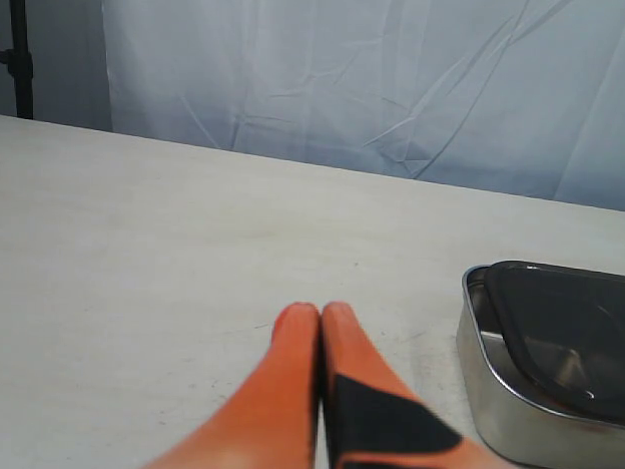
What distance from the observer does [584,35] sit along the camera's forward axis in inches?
25.67

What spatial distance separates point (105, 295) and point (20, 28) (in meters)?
0.592

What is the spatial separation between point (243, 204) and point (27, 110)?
20.27 inches

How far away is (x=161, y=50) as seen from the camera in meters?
0.694

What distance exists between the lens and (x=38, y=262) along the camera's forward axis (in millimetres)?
423

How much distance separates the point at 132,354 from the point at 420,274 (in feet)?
0.922

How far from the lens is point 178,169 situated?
60.7cm

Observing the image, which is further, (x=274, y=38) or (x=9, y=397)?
(x=274, y=38)

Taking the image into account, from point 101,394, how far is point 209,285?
0.427ft

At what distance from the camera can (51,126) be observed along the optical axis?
2.132 ft

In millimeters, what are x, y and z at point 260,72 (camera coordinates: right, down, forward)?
(-74, -231, 697)

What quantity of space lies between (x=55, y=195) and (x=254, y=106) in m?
0.314

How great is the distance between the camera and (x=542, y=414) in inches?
11.89

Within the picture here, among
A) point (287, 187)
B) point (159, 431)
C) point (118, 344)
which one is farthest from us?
point (287, 187)

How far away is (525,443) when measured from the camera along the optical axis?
321 millimetres

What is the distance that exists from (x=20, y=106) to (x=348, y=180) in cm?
58.0

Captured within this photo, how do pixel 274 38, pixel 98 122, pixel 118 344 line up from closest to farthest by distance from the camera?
pixel 118 344 → pixel 274 38 → pixel 98 122

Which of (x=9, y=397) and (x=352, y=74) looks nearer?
(x=9, y=397)

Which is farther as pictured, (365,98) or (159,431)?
(365,98)

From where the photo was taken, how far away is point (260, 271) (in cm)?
46.1

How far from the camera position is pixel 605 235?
2.135 ft

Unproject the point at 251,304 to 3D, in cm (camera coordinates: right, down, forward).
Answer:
(-5.1, 5.9, 42.1)

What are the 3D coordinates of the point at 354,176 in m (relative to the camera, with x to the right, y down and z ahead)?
(0.057, -0.080, 0.677)
